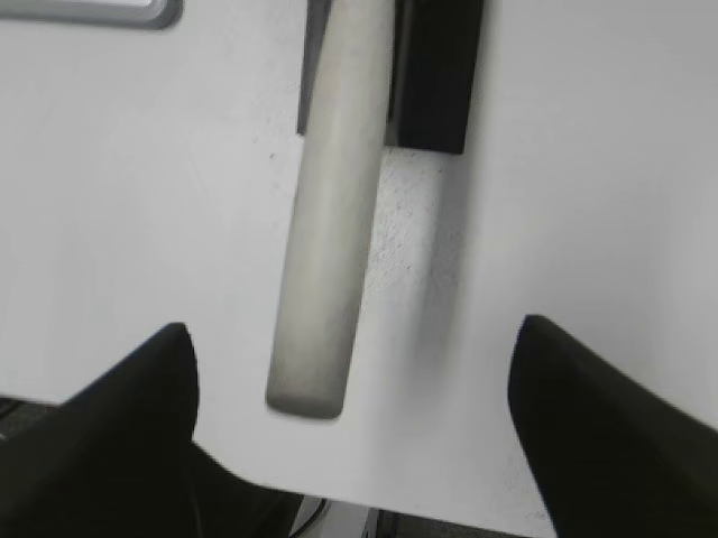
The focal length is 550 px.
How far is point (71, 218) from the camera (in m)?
0.28
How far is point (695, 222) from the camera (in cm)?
24.7
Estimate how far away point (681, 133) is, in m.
0.24
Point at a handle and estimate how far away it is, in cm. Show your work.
Location: (330, 234)
Edges: (295, 200), (373, 212)
Size in the image = sqrt((373 - 295)**2 + (212 - 200)**2) = 79 px
Real size ~ 1.7 cm
Distance = focal length * real size / size in the image = 550 * 1.7 / 79 = 11.8 cm
